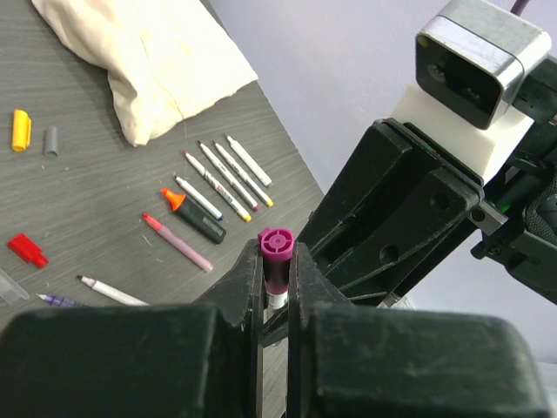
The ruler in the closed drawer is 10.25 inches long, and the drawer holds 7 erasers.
<question>In three-dimensional space, how far apart are the yellow cap at (x=21, y=129) and the spot at pixel (x=269, y=357)?</question>
<answer>0.376m</answer>
<question>Which is nearer in depth, the spot at pixel (x=99, y=300) or the spot at pixel (x=158, y=170)?</question>
<answer>the spot at pixel (x=99, y=300)</answer>
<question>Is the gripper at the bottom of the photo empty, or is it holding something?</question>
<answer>It is holding a pen-like object with a pinkish-purple end.</answer>
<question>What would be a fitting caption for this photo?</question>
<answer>Colourful markers and loose caps lie on a grey wood-look surface near a cream cloth.</answer>
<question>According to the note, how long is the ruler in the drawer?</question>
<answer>The ruler is 10.25 inches long.</answer>
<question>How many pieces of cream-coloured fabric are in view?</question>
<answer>Just one</answer>
